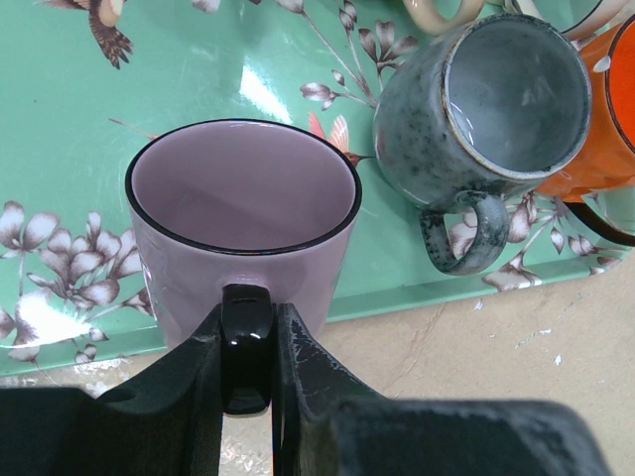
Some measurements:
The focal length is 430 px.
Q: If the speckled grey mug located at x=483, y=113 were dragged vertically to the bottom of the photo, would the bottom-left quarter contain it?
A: no
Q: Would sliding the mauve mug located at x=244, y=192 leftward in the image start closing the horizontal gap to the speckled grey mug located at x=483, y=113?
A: no
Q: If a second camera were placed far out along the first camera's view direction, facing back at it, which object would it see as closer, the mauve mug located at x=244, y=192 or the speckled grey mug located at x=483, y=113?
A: the speckled grey mug
